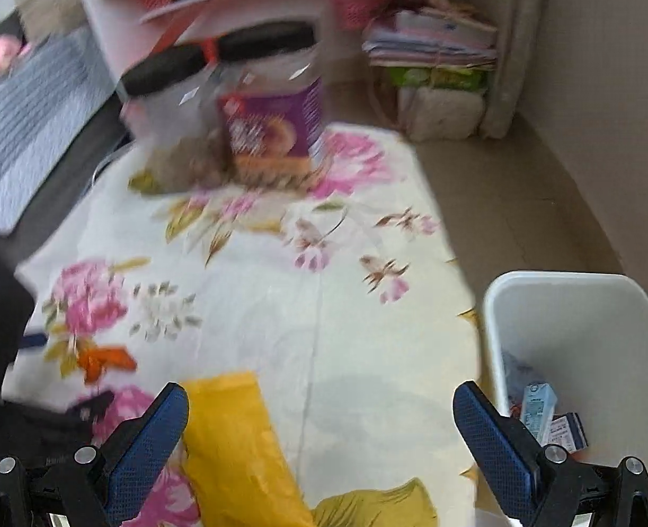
<question>Tell me how far into the scene the orange peel located at (106, 360) sits, measured from the camera. I need it in m.</question>
<answer>Estimated at 0.236 m.</answer>
<question>Check if the yellow packet located at (243, 458) is closer to camera than point (361, 304).</question>
<answer>yes</answer>
<question>How far does the camera sit from point (438, 113) in m?</question>
<answer>It's about 0.727 m away.</answer>
<question>Distance of point (178, 283) from the lens in m?</question>
<answer>Looks like 0.280 m.</answer>
